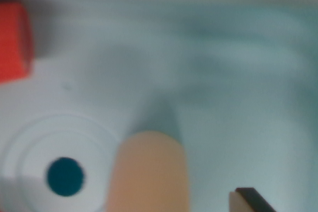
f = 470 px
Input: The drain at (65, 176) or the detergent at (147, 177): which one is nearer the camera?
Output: The detergent is closer to the camera.
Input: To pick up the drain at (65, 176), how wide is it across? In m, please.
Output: Probably around 0.017 m.
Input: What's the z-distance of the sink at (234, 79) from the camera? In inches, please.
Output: Around 7.9 in.
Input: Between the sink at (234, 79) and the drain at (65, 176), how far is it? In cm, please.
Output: About 8.6 cm, straight-line.
